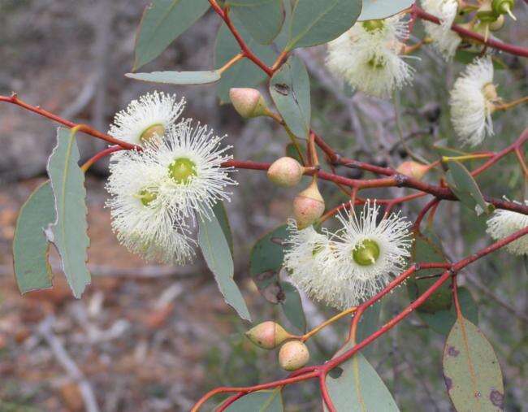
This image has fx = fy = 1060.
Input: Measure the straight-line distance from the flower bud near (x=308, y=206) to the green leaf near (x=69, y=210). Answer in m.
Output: 0.069
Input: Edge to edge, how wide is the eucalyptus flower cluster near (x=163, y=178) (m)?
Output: 0.038
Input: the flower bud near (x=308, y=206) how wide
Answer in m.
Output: 0.009
